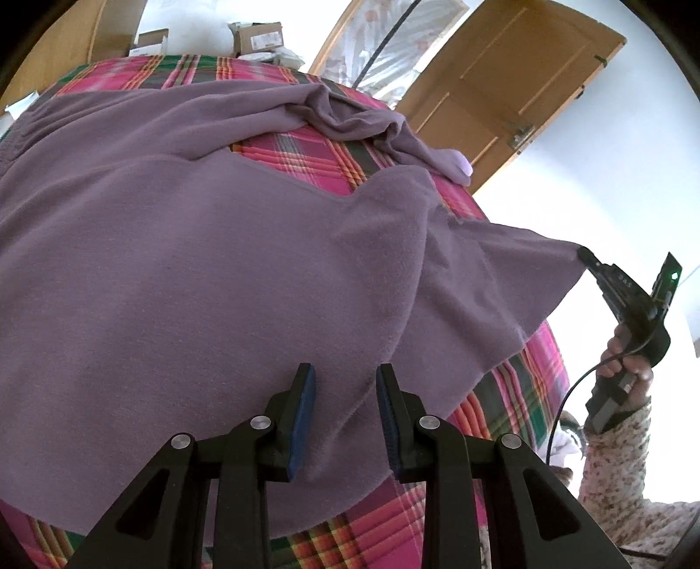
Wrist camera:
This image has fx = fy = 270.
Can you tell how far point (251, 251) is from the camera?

Close to 6 inches.

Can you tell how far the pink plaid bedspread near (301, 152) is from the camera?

Close to 9 inches.

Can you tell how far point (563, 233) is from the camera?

Close to 41 inches.

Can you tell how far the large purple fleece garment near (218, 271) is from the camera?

Close to 5 inches.

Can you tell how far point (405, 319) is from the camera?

Close to 6 inches.

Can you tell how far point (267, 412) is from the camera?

Close to 3 inches.

